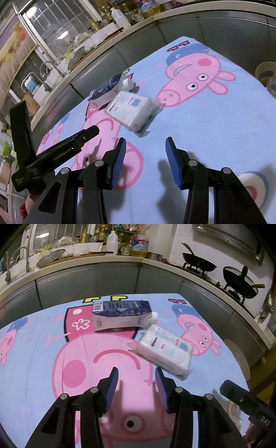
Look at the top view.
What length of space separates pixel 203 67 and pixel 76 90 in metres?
0.771

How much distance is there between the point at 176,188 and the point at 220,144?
0.081 meters

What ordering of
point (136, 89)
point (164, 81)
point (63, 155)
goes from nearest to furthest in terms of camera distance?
point (63, 155), point (164, 81), point (136, 89)

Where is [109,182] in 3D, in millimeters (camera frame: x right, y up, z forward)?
(-18, -45, 64)

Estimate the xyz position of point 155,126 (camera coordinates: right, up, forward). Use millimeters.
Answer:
(31, -24, 199)

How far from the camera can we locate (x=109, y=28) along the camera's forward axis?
0.974 metres

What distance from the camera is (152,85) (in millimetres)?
272

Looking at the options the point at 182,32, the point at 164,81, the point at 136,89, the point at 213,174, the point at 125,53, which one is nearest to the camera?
the point at 213,174

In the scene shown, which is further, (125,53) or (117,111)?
(125,53)

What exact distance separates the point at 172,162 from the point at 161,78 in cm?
22.2

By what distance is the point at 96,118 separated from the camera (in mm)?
324

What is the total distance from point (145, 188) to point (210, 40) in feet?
2.256

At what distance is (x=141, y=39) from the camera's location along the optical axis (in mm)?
735

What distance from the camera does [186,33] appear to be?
1.827 feet

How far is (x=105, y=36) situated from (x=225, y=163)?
1.279 meters

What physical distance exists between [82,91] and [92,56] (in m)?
0.249

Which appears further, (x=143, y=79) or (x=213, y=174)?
(x=143, y=79)

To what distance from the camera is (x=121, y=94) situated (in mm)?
251

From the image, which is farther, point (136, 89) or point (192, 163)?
point (136, 89)

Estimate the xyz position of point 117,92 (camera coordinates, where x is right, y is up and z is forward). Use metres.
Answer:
(-0.052, 0.049, 0.294)

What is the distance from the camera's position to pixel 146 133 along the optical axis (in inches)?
7.87

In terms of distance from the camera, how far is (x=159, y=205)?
0.386 ft

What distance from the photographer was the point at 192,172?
0.067 m
